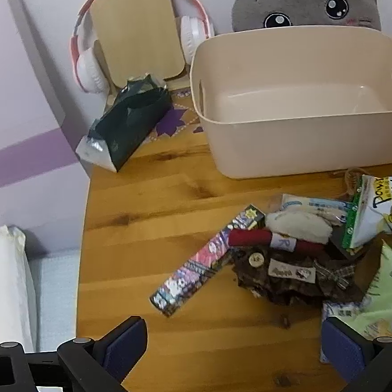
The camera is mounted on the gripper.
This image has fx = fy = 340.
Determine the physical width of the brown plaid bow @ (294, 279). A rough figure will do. Around 2 inches
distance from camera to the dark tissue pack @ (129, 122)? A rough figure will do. Around 18 inches
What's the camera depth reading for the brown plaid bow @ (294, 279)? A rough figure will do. Around 13 inches
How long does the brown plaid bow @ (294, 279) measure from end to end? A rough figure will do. Around 5 inches
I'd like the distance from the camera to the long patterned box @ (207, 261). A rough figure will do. Around 15 inches
